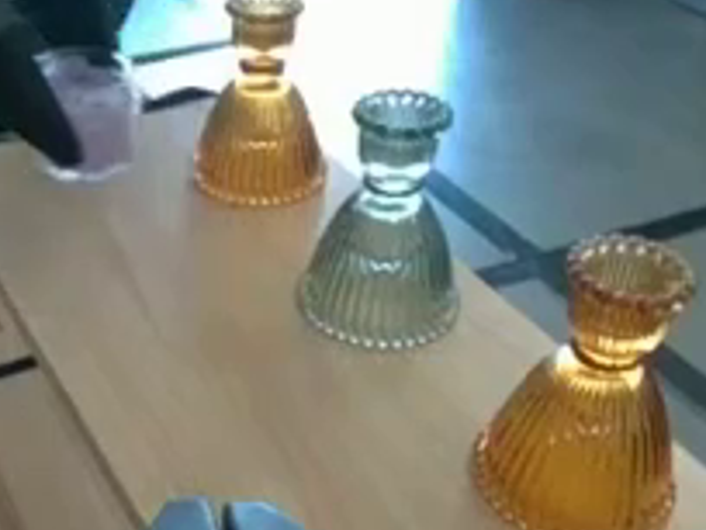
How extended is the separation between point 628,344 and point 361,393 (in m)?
0.11

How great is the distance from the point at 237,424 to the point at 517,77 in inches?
108.83

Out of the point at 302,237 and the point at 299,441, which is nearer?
the point at 299,441

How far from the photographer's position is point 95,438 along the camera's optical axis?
405 millimetres

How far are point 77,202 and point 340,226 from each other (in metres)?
0.14

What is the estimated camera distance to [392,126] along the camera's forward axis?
1.446ft

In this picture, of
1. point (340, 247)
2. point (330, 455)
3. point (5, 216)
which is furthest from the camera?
point (5, 216)

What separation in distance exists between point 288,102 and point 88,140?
10.2 cm

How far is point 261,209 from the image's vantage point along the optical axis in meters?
0.55

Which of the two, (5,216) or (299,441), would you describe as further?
(5,216)

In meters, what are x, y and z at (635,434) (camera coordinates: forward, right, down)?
(0.381, 0.088, 0.055)

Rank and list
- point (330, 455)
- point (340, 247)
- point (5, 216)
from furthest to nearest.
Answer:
point (5, 216) > point (340, 247) > point (330, 455)

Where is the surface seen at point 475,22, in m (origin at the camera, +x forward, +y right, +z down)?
(3.373, 0.320, -0.676)

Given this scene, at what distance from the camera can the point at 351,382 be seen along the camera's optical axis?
1.460 feet

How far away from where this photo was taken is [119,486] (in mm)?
390

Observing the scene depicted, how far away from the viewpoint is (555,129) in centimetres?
287.4

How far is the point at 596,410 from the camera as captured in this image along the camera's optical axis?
0.38 metres

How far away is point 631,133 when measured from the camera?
2.88 m

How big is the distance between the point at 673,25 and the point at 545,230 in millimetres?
1197

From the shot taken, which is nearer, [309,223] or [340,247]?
[340,247]

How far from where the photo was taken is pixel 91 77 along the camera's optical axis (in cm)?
50.1

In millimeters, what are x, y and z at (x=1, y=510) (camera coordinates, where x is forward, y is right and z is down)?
(555, -183, 127)

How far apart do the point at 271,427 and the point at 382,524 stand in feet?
0.20
